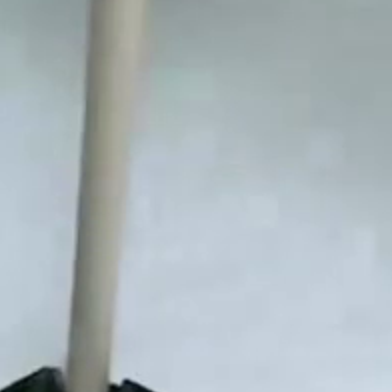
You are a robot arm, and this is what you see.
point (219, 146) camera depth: 18.7 cm.
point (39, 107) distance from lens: 17.7 cm.
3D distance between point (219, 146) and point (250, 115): 0.9 cm.
